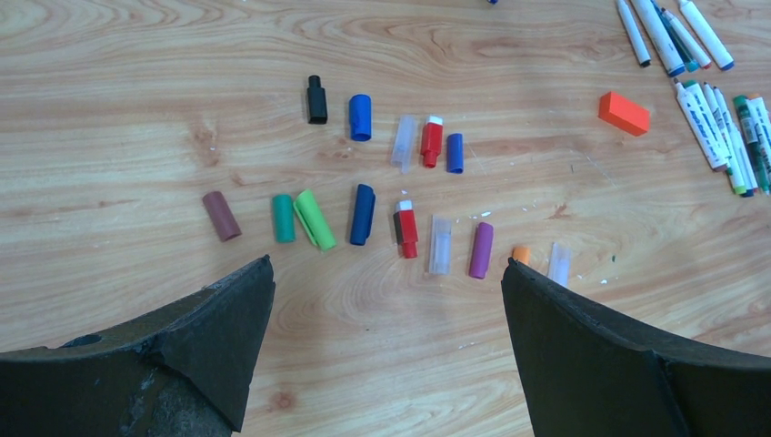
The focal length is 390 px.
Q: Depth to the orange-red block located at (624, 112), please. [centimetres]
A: 37.5 centimetres
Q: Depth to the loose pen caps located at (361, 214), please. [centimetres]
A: 27.0 centimetres
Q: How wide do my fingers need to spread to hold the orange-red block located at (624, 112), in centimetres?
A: 2.9 centimetres
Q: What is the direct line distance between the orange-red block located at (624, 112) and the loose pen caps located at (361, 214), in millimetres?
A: 284 millimetres
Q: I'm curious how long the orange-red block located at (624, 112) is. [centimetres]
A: 5.6 centimetres
